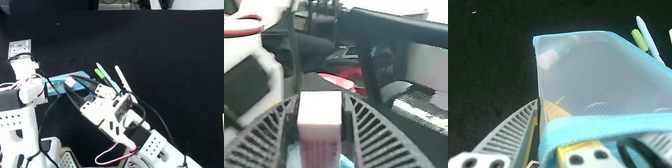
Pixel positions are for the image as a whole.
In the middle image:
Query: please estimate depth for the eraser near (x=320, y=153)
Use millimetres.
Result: 128mm
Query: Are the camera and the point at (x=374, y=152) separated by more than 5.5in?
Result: No
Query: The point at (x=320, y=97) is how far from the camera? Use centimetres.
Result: 13cm
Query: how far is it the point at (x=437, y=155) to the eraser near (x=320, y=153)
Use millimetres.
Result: 367mm
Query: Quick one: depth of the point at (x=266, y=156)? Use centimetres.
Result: 9cm
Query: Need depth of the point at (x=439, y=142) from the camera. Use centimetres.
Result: 48cm
